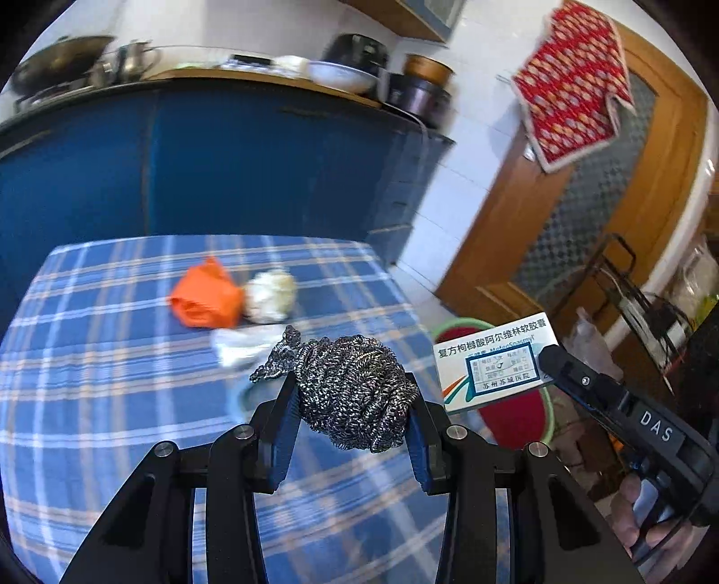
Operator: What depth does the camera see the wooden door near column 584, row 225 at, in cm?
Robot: 83.0
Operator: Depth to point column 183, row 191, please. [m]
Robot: 0.476
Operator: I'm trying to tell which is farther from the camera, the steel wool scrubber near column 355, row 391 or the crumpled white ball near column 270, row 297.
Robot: crumpled white ball
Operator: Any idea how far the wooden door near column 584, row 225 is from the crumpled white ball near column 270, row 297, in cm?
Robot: 125.1
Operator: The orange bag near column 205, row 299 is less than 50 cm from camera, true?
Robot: Yes
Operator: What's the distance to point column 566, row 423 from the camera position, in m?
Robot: 0.484
